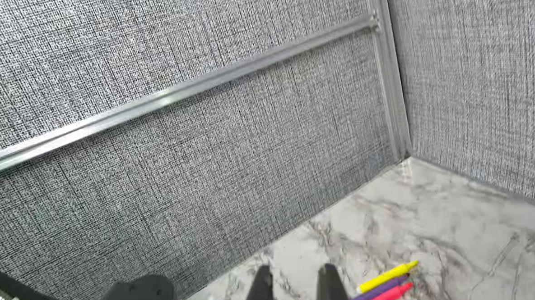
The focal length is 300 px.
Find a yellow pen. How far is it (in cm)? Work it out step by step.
Location: (400, 271)
Opposite edges: (358, 291), (418, 261)
Apparent size = √((418 − 358)² + (291 − 261)²) = 67 px
True size ≈ 12.1 cm
Depth = focal length × true size ÷ apparent size = 300 × 12.1 ÷ 67 = 54.2 cm
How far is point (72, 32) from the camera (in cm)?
54.2
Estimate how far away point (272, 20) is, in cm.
70.7
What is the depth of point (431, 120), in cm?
82.5
